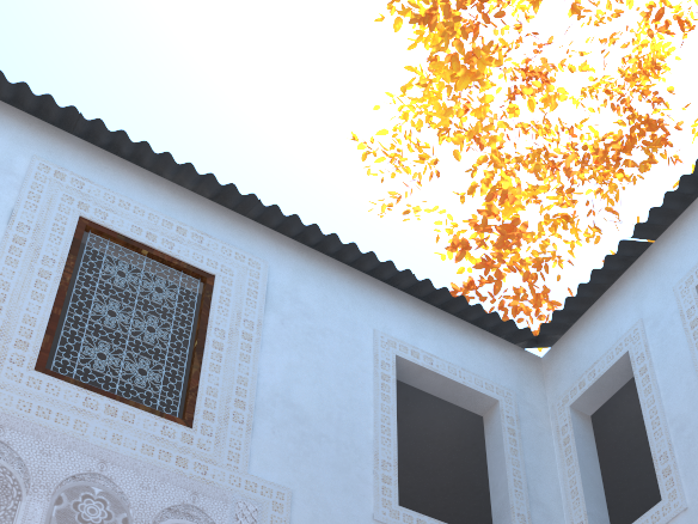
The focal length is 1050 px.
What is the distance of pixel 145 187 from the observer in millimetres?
5237

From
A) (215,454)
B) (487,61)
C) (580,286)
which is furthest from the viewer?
(487,61)

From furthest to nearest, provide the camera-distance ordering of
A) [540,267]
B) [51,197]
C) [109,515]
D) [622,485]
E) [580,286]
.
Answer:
[540,267]
[622,485]
[580,286]
[51,197]
[109,515]

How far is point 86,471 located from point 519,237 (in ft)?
20.0

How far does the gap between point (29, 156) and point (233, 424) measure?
5.12 feet

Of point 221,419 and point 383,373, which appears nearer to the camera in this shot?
point 221,419

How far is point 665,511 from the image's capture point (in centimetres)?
446

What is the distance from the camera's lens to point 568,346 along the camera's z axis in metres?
5.83

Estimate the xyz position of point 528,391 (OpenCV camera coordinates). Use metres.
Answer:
(0.99, 0.70, 5.74)

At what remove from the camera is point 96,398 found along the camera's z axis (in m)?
4.13

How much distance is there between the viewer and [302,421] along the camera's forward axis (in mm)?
4642

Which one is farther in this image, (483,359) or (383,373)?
(483,359)

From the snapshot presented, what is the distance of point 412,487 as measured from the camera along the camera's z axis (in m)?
6.80

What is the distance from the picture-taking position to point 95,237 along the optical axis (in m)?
4.83

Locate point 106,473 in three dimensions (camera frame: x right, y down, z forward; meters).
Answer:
(-0.91, 0.78, 3.90)

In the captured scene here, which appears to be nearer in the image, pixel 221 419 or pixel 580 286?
pixel 221 419

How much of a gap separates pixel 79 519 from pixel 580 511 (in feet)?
8.25

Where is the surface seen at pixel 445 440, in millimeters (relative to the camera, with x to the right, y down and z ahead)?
(602, 1107, 6508)

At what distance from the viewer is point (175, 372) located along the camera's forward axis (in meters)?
6.18

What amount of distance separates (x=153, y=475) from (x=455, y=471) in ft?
10.2

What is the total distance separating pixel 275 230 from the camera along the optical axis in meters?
5.67

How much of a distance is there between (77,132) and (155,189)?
0.44m

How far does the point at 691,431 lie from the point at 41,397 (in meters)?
2.76
